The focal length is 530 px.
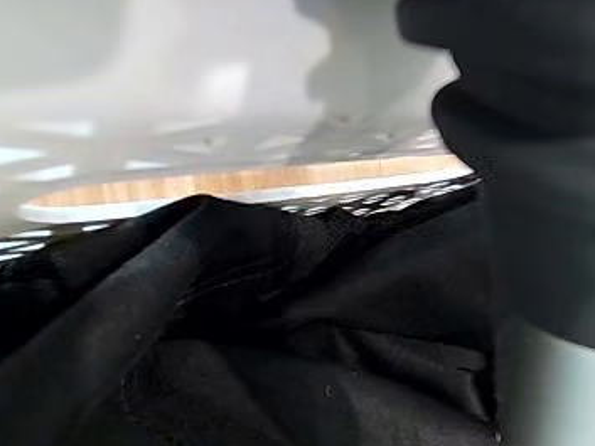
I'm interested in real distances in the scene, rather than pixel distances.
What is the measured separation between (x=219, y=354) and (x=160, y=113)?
0.074m

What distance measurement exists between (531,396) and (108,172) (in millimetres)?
75

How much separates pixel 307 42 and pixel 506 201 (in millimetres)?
33

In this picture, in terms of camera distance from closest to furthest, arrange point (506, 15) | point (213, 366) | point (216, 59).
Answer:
point (506, 15) < point (216, 59) < point (213, 366)

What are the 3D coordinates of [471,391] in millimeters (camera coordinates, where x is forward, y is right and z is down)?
(135, 46, 45)

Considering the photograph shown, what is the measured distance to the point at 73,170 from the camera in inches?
3.49

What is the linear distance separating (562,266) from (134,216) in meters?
0.091

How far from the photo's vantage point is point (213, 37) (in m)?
0.066

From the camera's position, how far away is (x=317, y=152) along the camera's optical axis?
9.9 cm

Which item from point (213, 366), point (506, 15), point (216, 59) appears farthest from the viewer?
point (213, 366)

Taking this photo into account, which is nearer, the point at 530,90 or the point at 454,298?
the point at 530,90

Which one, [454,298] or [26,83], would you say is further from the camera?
[454,298]

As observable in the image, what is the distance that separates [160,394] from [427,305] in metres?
0.075

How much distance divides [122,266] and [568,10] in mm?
97

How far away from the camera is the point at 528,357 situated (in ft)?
0.198

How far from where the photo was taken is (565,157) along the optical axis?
0.157ft

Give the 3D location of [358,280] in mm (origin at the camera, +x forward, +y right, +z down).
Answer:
(151, 18, 17)

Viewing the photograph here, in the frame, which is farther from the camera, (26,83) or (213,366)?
(213,366)

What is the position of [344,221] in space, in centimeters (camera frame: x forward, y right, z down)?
(15.6, 1.4, 0.0)

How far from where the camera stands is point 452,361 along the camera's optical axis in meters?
0.143

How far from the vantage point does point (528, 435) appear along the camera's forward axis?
0.065 meters

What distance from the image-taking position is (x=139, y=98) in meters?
0.069

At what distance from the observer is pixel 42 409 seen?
9.8 centimetres
